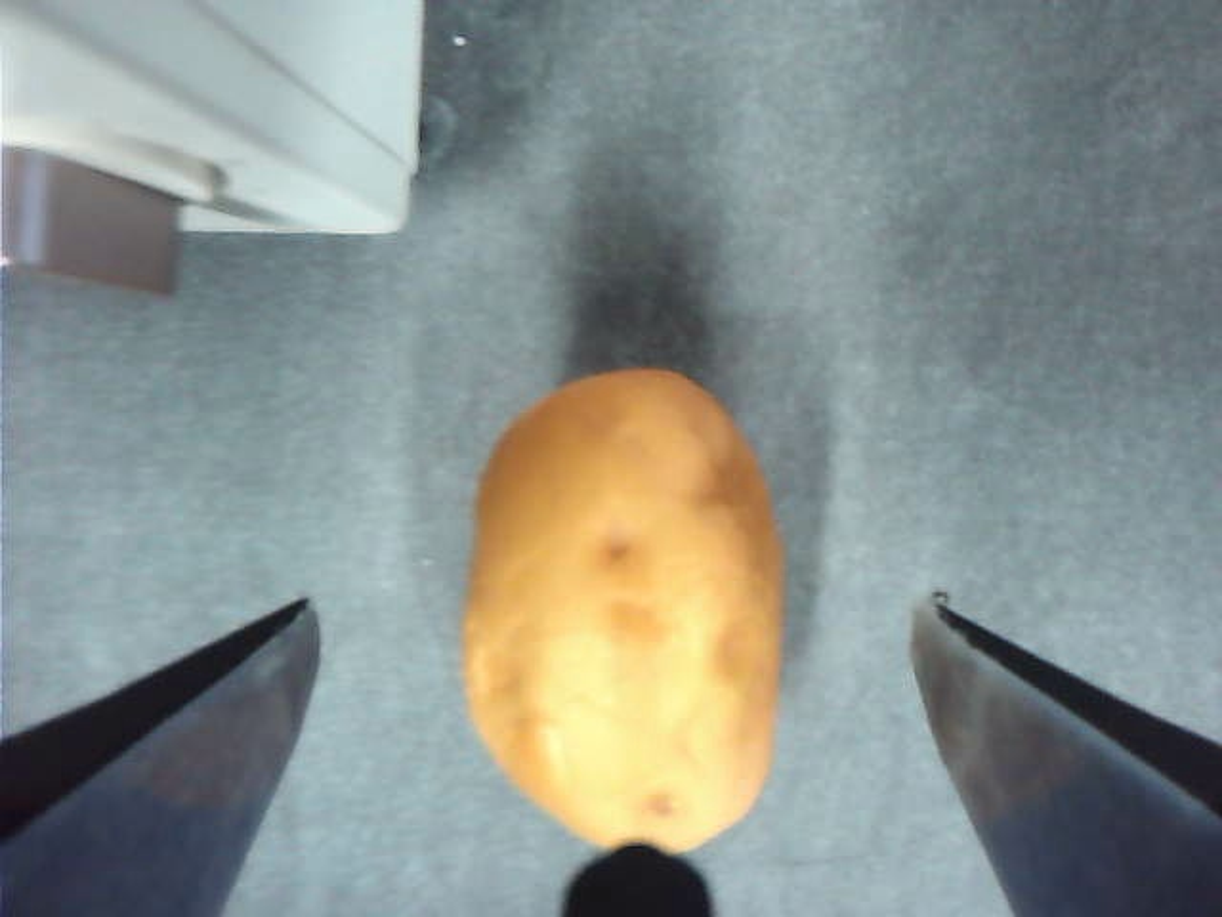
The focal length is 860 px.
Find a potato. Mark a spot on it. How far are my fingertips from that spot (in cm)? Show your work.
Where the fingertips would meet: pixel (625, 622), depth ~ 13.4 cm
Potato: pixel (629, 602), depth ~ 14.8 cm
Ahead = object depth - fingertip depth = 14.8 - 13.4 = 1.4 cm
Right of the fingertips ~ 0.1 cm
Down from the fingertips ~ 0.0 cm
Total distance = sqrt(ahead**2 + right**2 + down**2) = sqrt(1.4**2 + 0.1**2 + 0.0**2) = 1.4 cm
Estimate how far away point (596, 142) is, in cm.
20.2
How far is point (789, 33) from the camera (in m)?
0.196
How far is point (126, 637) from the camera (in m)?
0.222
